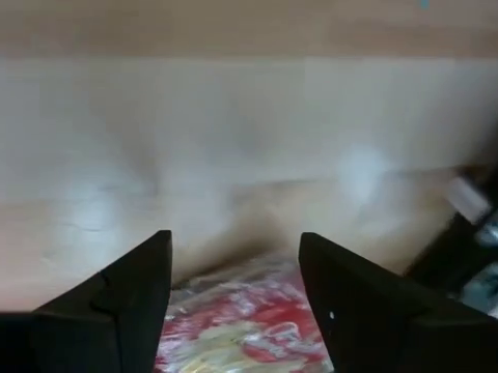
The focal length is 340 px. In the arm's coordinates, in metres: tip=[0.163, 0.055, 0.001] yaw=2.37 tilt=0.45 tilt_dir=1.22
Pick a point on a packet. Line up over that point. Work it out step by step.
Packet: at (237, 315)
Going straight down, the gripper lands at: (222, 194)
Error right in the image ≈ 0.005 m
Error up in the image ≈ -0.061 m
Image right, in the arm's axes = (cos(yaw), sin(yaw)) = (cos(2.37), sin(2.37)) = (-0.717, 0.697)
Image up, in the arm's axes = (-sin(yaw), cos(yaw)) = (-0.697, -0.717)
Move = error right × image right + error up × image up = 0.005 × (-0.717, 0.697) + (-0.061) × (-0.697, -0.717) = (0.039, 0.047) m
Target = tip + move = (0.163, 0.055) + (0.039, 0.047) = (0.202, 0.102) m
Length of the move = √(0.039² + 0.047²) = 0.061 m
Lined up before moving (within 0.02 m)? 0.061 ≥ 0.02, so no
